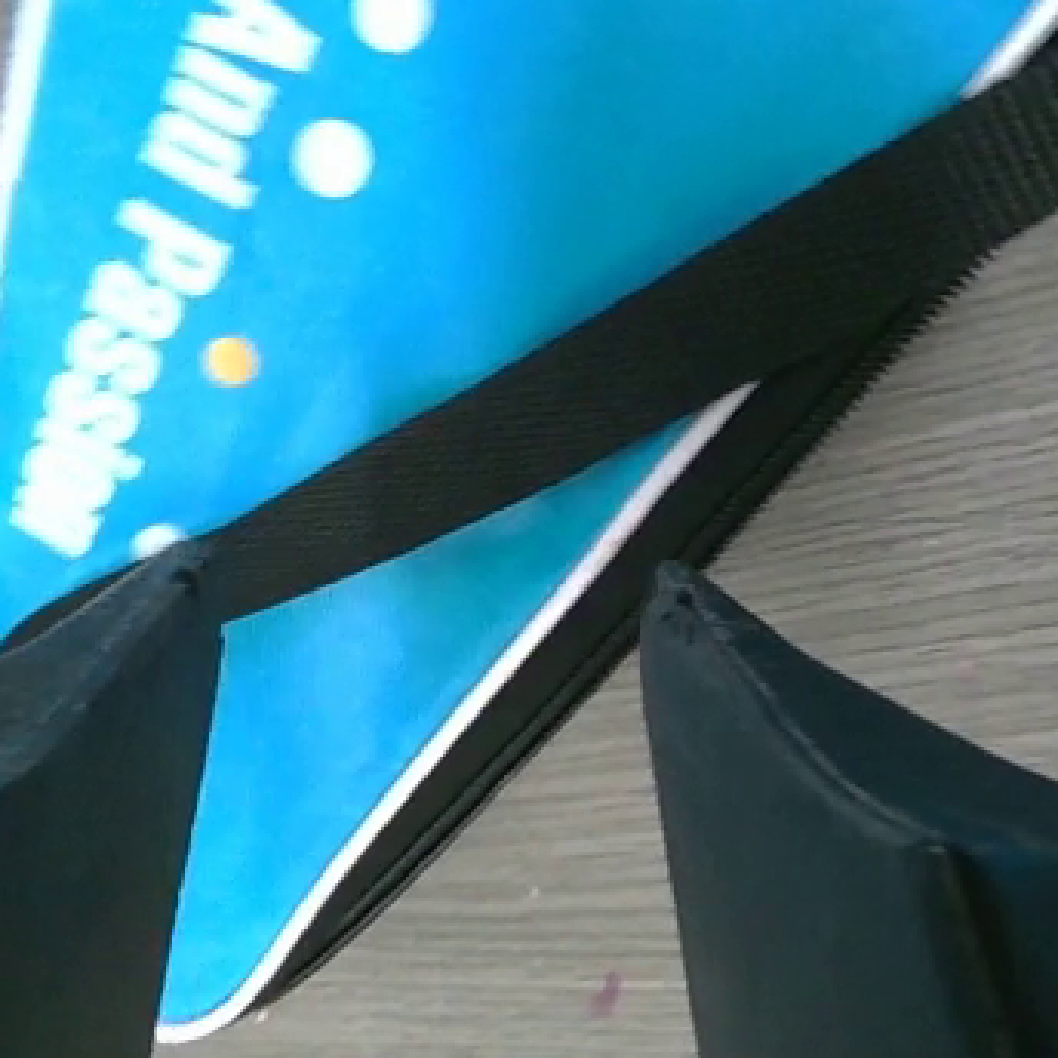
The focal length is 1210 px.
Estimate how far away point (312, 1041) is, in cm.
24.6
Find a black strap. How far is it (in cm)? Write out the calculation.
Pixel: (884, 235)
Opposite edges: (801, 196), (876, 327)
Size in pixels = √((876 − 801)² + (327 − 196)²) = 151 px
Actual size ≈ 1.9 cm
Depth = focal length × actual size / size in pixels = 1210 × 1.9 / 151 = 15.2 cm
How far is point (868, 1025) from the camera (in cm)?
6.9
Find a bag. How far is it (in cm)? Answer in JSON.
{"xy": [487, 161], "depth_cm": 17.4}
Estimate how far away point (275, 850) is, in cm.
21.0
